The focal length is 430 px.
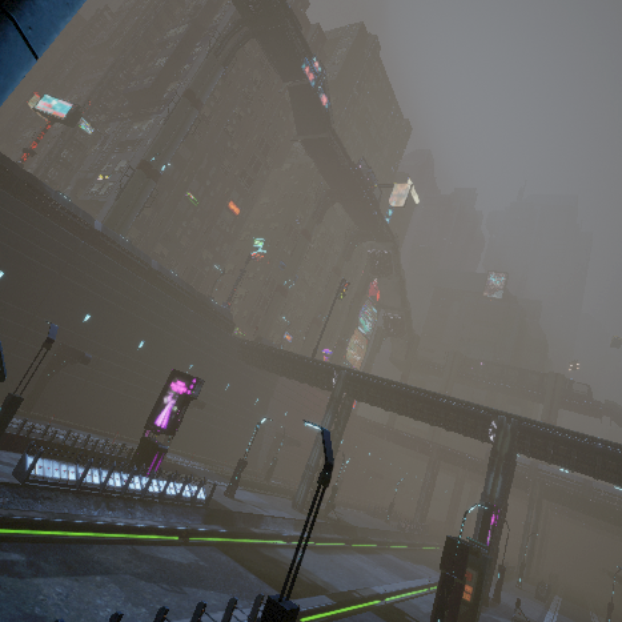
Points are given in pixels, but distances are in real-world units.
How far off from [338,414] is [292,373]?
5780 mm

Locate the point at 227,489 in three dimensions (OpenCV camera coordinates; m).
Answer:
(-5.72, 11.91, 29.72)

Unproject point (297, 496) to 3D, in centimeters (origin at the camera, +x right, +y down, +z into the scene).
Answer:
(-117, 1508, 3648)

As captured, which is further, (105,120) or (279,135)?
(279,135)

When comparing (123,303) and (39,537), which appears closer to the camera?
(39,537)

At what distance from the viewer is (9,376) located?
92.9 ft

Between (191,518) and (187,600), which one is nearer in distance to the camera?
(187,600)

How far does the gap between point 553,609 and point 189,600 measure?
4252 cm

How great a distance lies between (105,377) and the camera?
33803 millimetres

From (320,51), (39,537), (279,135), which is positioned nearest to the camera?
(39,537)

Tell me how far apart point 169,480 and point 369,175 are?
4892 cm

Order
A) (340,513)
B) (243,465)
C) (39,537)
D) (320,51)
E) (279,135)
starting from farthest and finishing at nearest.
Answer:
(320,51), (279,135), (340,513), (243,465), (39,537)

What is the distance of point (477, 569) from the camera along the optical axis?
2413 centimetres

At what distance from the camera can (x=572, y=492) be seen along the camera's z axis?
2253 inches

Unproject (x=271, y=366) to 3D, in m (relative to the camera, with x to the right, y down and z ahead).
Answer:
(-4.07, 5.42, 43.07)

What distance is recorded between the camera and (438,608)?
19.2 meters

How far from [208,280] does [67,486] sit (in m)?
39.6

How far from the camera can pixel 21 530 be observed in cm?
1467

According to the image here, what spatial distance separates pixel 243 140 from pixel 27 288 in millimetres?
36257

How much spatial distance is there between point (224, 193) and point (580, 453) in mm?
45603

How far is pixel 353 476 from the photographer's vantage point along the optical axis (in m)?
74.5

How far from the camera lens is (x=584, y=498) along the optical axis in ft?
183

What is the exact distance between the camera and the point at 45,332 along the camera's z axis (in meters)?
29.4
